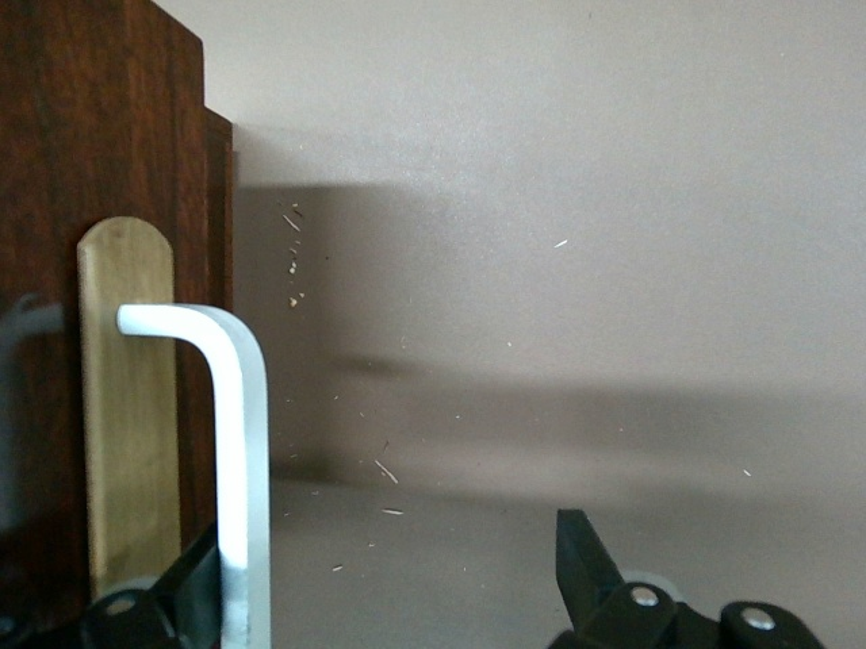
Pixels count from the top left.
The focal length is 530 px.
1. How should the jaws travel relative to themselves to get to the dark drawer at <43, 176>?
7.9 cm left, 10.1 cm up and 3.7 cm back to get there.
